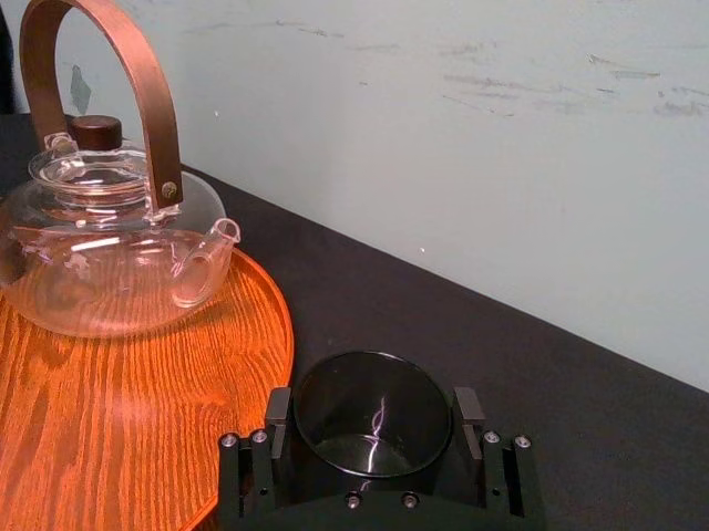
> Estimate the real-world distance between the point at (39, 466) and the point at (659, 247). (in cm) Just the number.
37.6
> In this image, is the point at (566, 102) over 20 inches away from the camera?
No
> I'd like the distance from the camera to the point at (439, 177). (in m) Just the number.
0.369
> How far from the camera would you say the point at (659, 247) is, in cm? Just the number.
28.9
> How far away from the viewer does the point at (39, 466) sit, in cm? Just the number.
20.0
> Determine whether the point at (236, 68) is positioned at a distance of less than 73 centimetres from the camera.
Yes
